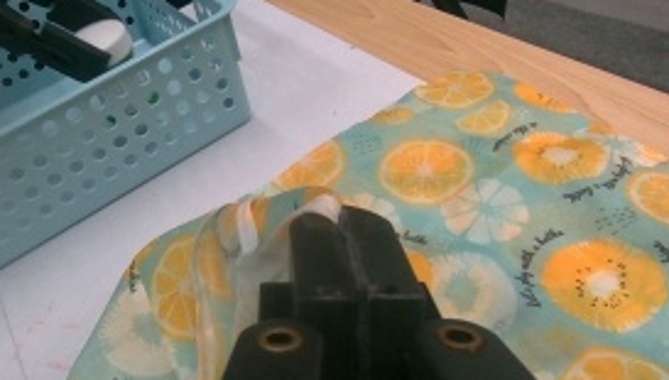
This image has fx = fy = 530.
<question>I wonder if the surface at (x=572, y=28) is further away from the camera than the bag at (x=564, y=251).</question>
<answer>yes</answer>
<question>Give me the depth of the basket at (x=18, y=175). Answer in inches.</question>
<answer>11.1 in</answer>
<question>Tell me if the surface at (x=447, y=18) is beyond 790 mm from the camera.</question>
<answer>no</answer>
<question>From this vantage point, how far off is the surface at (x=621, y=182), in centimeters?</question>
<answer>27.1 cm</answer>
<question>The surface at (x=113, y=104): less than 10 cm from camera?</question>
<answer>no</answer>
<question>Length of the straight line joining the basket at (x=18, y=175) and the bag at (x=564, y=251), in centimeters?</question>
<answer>28.6 cm</answer>
